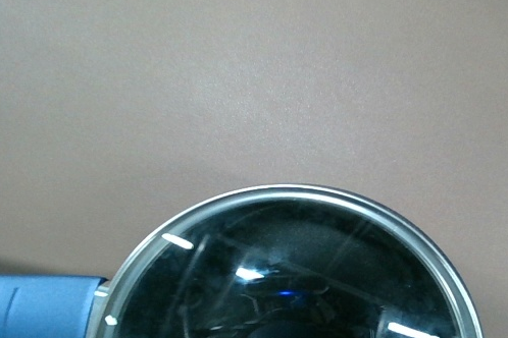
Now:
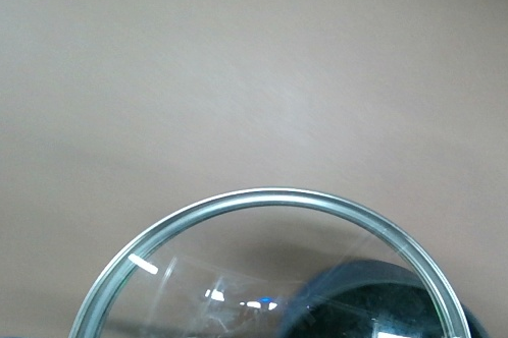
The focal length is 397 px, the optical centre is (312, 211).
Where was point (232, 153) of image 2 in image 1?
[134, 40]
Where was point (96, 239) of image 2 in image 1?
out of view
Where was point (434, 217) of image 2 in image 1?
[403, 150]
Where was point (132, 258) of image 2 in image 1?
moved
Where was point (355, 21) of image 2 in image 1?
out of view
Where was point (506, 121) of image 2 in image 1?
out of view
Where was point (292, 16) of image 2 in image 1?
out of view
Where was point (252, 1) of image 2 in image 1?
out of view
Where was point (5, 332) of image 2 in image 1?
out of view
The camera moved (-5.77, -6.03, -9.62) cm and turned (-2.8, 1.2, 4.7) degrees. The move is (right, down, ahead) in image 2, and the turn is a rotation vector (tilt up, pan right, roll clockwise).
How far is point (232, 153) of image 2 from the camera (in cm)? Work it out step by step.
Match in image 1: (134, 40)
Lens distortion: small
Without the rotation = (134, 40) rotated by (2.8, -1.2, -4.7) degrees = (105, 31)
Shift in x = 105 - 232 = -127 px
Pixels from centre = 105 - 312 = -207 px
Depth = (focal length · move right - pixels from centre · move ahead) / shift = (397 · (-5.77) - (-207) · (-9.62)) / (-127) = (-2290.69 - 1991.34) / (-127) = -4282.03 / (-127) = 33.7 cm
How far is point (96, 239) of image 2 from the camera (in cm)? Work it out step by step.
Match in image 1: out of view, so can't triangulate
Depth by eye ≈ 33.9 cm
